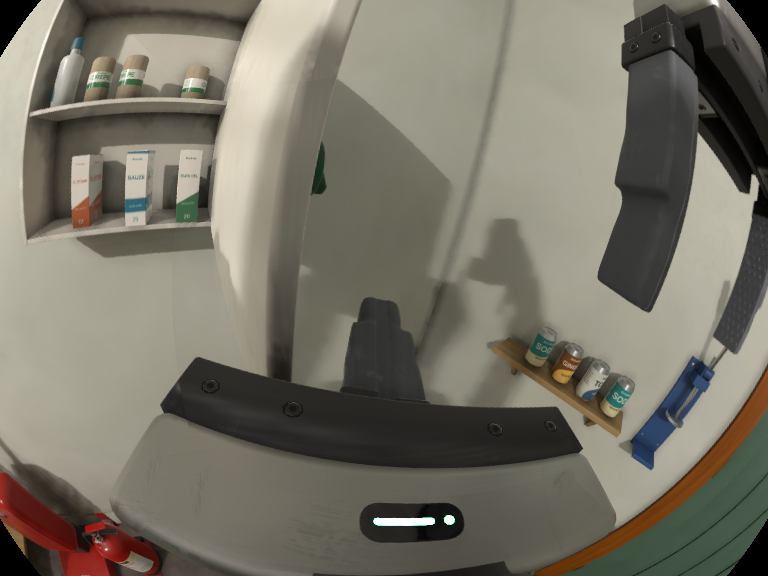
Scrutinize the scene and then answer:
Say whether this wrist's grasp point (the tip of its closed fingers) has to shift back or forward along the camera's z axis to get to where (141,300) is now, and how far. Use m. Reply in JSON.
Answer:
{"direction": "forward", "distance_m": 0.255}

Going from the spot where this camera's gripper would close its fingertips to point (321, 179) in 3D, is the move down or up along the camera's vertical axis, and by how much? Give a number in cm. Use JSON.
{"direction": "up", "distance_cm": 6.0}

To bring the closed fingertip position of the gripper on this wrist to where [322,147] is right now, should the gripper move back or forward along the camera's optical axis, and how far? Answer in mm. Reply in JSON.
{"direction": "back", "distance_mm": 56}

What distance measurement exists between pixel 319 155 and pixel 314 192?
0.054ft

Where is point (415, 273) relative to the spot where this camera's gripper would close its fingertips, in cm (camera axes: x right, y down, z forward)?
(11.5, -6.6, 79.3)

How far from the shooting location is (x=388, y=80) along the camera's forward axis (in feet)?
1.765

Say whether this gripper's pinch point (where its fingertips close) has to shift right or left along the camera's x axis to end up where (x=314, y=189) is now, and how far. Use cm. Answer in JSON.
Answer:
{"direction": "left", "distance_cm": 2.5}

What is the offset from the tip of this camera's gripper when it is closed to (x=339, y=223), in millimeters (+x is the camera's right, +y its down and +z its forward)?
(-108, -177, 508)

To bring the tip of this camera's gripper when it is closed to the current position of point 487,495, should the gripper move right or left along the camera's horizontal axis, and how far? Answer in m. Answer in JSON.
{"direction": "right", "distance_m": 0.025}

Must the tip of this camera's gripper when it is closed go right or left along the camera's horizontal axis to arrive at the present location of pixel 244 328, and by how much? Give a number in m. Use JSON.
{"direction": "left", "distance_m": 0.064}

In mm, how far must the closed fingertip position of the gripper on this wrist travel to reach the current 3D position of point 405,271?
761

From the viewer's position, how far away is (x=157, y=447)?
32 millimetres

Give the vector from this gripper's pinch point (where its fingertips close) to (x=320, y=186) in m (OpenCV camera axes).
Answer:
(-0.022, -0.057, -0.048)

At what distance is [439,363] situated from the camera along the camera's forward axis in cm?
112.7

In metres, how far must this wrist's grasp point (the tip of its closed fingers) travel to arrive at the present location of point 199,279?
0.516

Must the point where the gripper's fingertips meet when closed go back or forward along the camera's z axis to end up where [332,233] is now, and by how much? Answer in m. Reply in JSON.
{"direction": "forward", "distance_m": 0.508}

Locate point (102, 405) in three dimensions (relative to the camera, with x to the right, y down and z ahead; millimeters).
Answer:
(-739, 309, 378)

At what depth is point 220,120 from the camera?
34.1 centimetres
